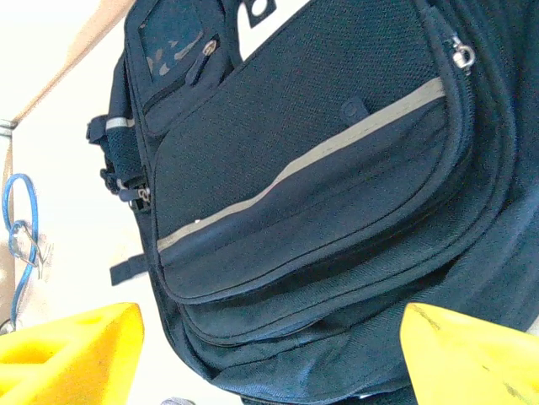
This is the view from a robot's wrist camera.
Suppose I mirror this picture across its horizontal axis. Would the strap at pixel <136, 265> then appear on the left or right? left
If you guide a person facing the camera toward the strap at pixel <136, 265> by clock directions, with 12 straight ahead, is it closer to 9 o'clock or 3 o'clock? 3 o'clock
